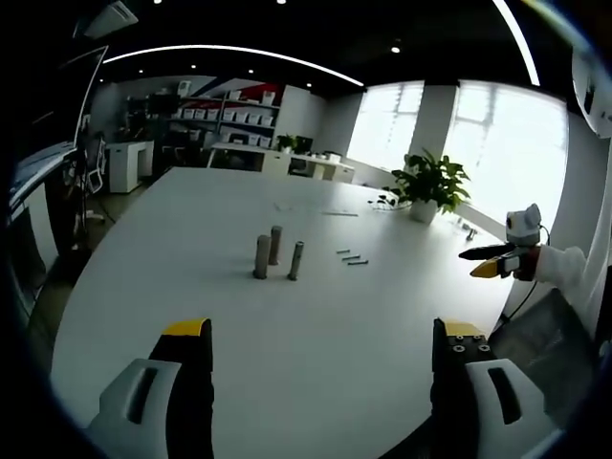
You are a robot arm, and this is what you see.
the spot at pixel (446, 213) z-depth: 151.2 cm
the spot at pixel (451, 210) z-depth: 86.2 cm
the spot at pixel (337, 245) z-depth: 46.6 cm
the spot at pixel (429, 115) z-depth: 238.2 cm
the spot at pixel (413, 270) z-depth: 43.9 cm
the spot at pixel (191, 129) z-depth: 379.8 cm
